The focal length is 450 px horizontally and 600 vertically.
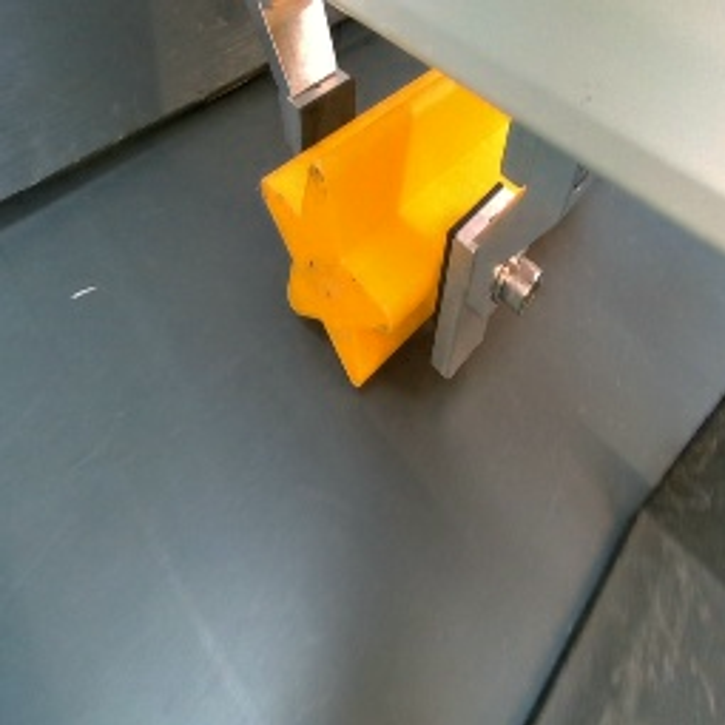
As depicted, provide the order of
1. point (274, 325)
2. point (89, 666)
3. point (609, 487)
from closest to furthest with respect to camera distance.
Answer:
point (89, 666) < point (609, 487) < point (274, 325)

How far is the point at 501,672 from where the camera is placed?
10.9cm

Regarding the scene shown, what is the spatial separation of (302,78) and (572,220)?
0.12 meters

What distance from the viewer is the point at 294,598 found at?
0.374 feet

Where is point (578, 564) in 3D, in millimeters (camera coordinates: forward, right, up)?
(122, 59, -42)

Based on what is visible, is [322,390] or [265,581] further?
[322,390]

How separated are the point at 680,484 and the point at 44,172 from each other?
0.23m

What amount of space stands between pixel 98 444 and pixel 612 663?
0.473 ft

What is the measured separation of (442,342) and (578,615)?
6.5 centimetres

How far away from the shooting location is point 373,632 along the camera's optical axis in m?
0.11

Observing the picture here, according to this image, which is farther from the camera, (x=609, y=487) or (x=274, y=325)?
(x=274, y=325)

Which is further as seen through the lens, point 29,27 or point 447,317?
point 29,27

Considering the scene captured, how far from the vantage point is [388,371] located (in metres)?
0.15

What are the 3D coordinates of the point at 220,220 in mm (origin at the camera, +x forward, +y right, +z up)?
(174, -56, 42)

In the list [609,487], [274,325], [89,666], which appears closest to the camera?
[89,666]

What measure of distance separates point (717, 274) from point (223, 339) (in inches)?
7.45

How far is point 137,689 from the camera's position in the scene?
10.3 centimetres

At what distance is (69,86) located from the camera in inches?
6.70

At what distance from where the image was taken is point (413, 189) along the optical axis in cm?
13.1

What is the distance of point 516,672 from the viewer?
4.30 inches

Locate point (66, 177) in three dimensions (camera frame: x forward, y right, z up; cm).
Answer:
(17.6, -11.9, 5.6)

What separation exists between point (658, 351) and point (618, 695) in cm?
9.3

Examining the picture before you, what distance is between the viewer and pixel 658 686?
0.339 feet
